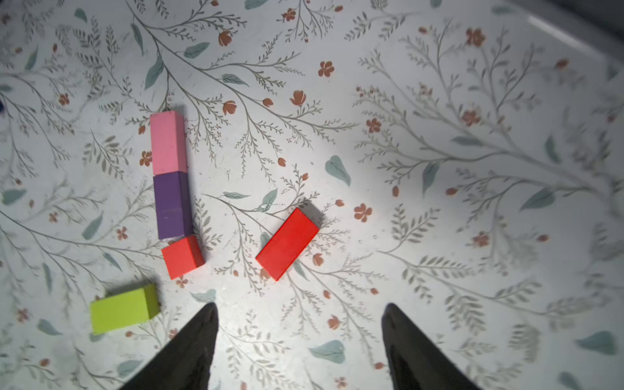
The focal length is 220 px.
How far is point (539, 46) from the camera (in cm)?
20.7
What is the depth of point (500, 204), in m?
0.20
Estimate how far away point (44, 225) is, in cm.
24.2
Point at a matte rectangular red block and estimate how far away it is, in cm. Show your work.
Position in the image: (286, 244)
Endpoints: (265, 270), (308, 218)
Span in pixels = sqrt((308 - 265)^2 + (270 - 218)^2) = 67 px
True span ≈ 5.9 cm
Distance from the camera = focal length * true span / span in pixels = 220 * 5.9 / 67 = 19.4 cm
